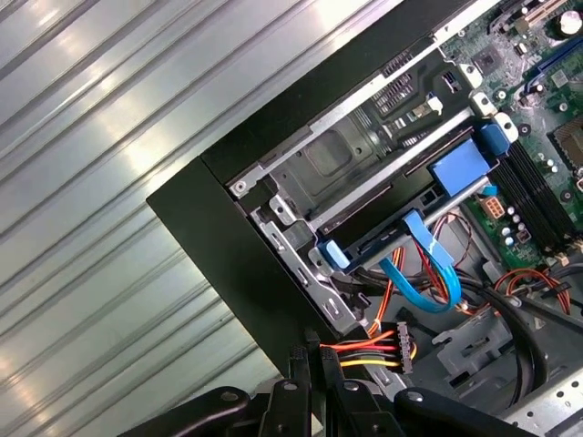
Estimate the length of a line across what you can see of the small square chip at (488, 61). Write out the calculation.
Physical size ≈ 2.1 cm
Edge pixels: (481, 51), (495, 69)
Size in pixels = √((495 - 481)² + (69 - 51)²) = 23 px
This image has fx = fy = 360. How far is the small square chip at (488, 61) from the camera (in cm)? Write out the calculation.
Distance = focal length · physical size / size in pixels = 360 · 2.1 / 23 = 32.9 cm
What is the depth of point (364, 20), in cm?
33.7
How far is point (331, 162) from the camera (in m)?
0.345
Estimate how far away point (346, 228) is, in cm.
20.0
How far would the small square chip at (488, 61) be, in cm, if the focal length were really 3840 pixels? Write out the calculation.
Distance = focal length · physical size / size in pixels = 3840 · 2.1 / 23 = 350.6 cm
